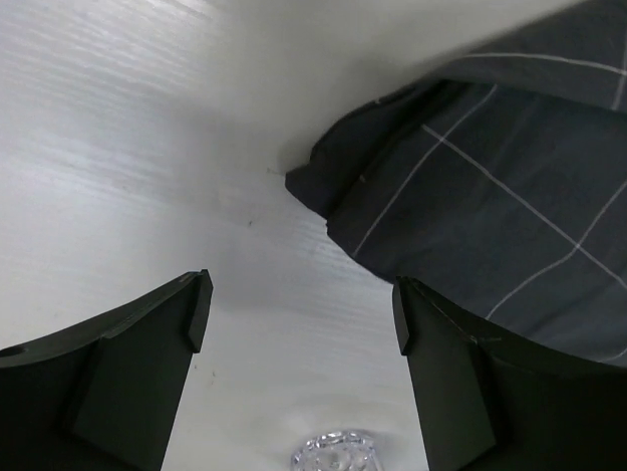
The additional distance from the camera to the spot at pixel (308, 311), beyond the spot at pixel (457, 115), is 5.6 centimetres.
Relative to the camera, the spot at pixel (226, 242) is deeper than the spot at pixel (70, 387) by 10.6 centimetres.
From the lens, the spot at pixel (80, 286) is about 17.9 centimetres away.
